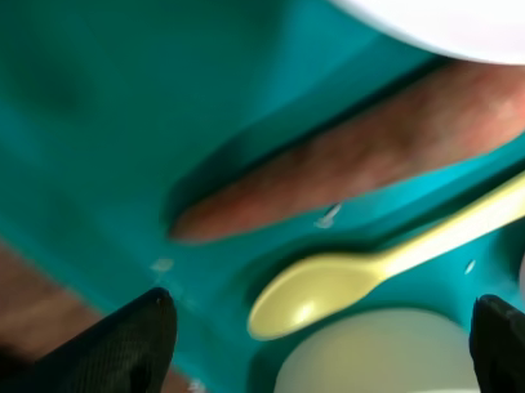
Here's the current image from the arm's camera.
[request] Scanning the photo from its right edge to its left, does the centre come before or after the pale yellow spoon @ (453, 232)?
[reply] after
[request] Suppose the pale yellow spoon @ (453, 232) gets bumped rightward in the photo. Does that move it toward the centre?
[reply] no
